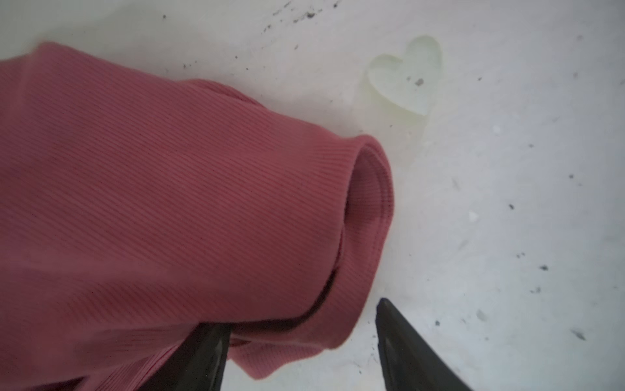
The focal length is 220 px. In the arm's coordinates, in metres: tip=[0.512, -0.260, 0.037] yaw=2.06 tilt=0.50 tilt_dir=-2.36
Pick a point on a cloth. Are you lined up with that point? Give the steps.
Cloth: at (169, 203)
Where the gripper would land: (303, 315)
Offset right in the image: about -0.040 m
Offset up in the image: about 0.047 m
Image right, in the arm's axes = (cos(yaw), sin(yaw)) = (cos(2.06), sin(2.06)) = (-0.470, 0.883)
Image up, in the arm's axes = (-sin(yaw), cos(yaw)) = (-0.883, -0.470)
Move = offset right * image right + offset up * image up = -0.040 * (-0.470, 0.883) + 0.047 * (-0.883, -0.470) = (-0.023, -0.057) m
New position = tip + move = (0.512, -0.260) + (-0.023, -0.057) = (0.489, -0.317) m
Length of the move = sqrt((-0.023)^2 + (-0.057)^2) = 0.061 m
Lined up (within 0.02 m)? 0.061 >= 0.02, so no
